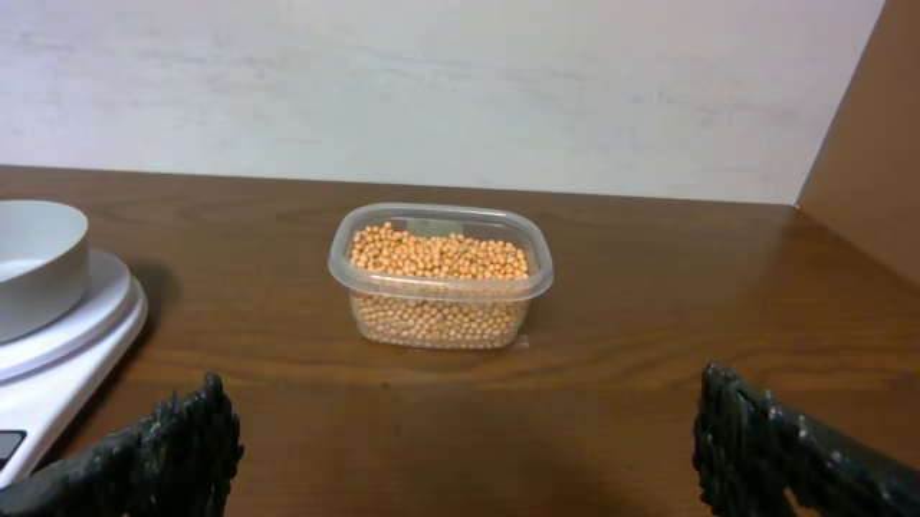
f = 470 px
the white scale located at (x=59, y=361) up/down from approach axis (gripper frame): down by 10.3 cm
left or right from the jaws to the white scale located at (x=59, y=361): left
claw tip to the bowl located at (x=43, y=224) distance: 36.9 cm
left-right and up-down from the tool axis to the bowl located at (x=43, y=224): left by 28.8 cm / down by 4.2 cm
